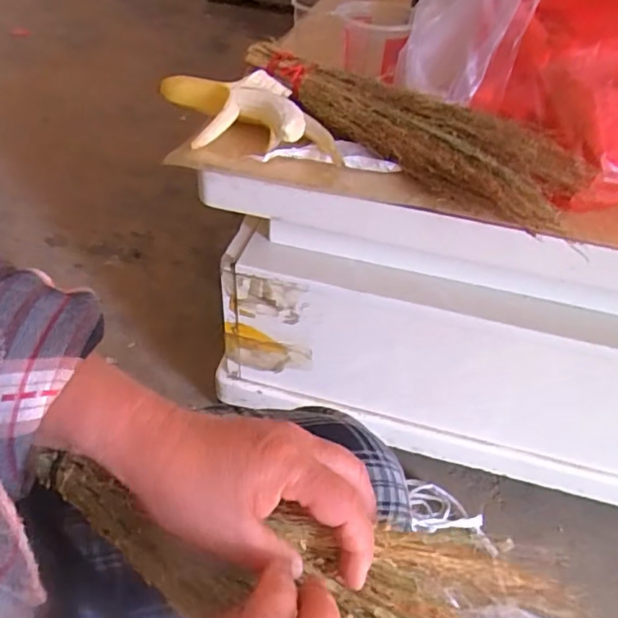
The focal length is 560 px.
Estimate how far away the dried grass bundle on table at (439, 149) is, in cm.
51.0
